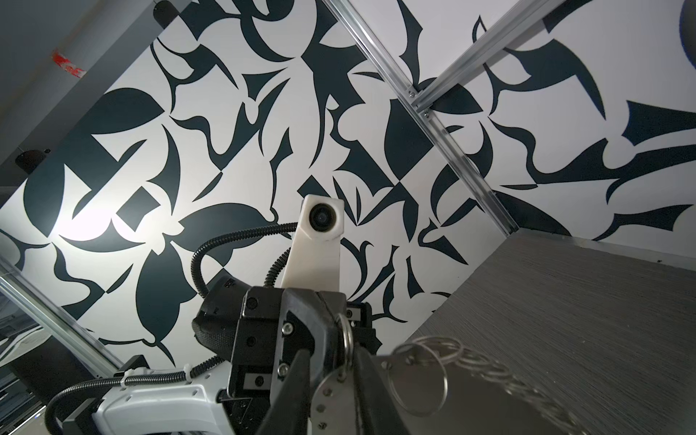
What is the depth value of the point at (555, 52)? 0.32 m
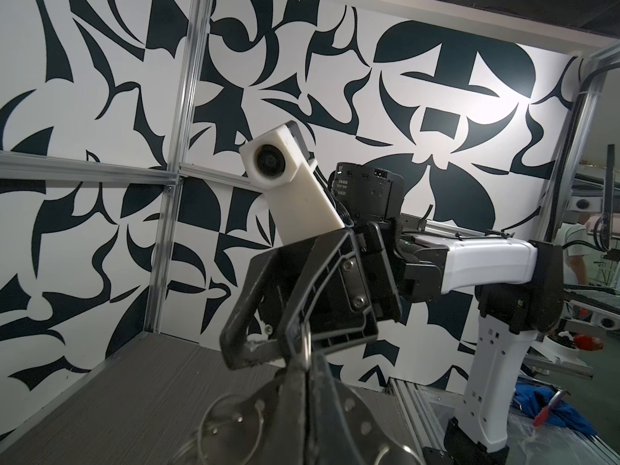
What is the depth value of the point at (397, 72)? 0.69 m
